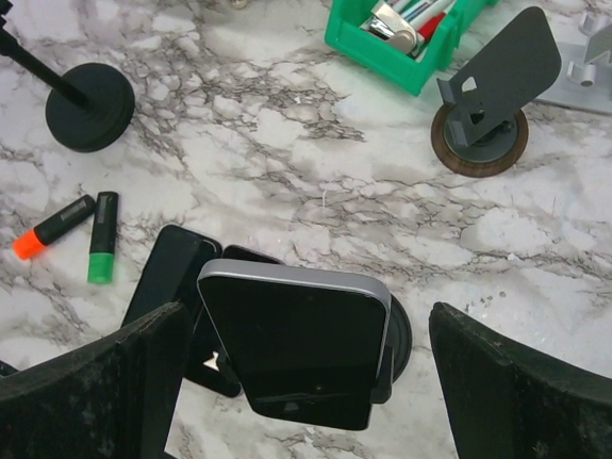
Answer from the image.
Prompt: I need the image direction: is the phone located at x=302, y=332 up or down from the grey folding stand located at x=577, y=89 in this shot?
Response: down

Prompt: Is the grey folding stand located at x=577, y=89 found to the left or right of the phone located at x=302, y=332 in this wrist-cam image?
Response: right

Prompt: compared to the green marker located at x=103, y=236, is the phone located at x=302, y=332 closer to or farther from the camera?
Response: closer

Prompt: Which sideways direction should the gripper take to line up with the green marker located at x=103, y=236?
Response: left

Prompt: Would getting the grey folding stand located at x=577, y=89 to the phone located at x=302, y=332 involve moving it closer to the camera or farther from the camera?
Response: closer

Prompt: The grey folding stand located at x=577, y=89 stays where it is. Does the green marker located at x=103, y=236 need to move up or down in the image to get there?
Response: up

